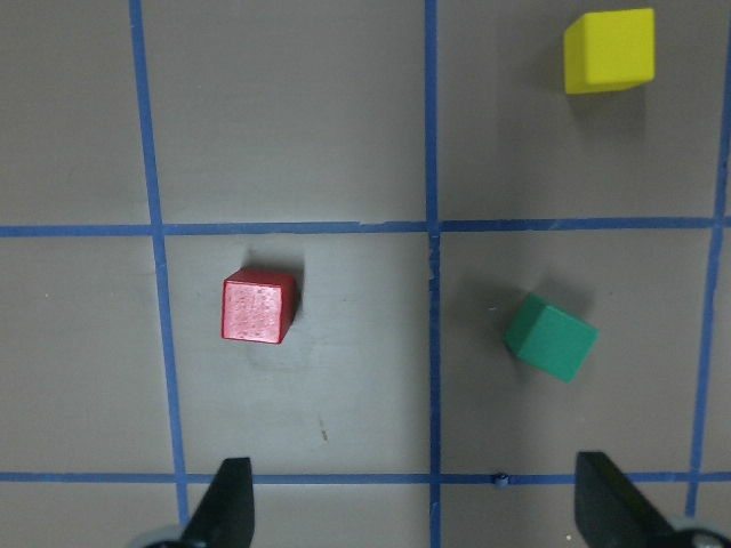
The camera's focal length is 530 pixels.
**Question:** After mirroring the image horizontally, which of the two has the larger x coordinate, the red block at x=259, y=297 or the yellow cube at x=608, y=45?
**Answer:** the red block

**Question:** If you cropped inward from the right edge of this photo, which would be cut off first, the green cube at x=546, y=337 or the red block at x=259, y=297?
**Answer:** the green cube

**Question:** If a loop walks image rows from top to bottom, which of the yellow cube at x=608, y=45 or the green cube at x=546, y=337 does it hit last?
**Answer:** the green cube

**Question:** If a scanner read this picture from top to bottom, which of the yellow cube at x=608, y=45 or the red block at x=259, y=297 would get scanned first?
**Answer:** the yellow cube

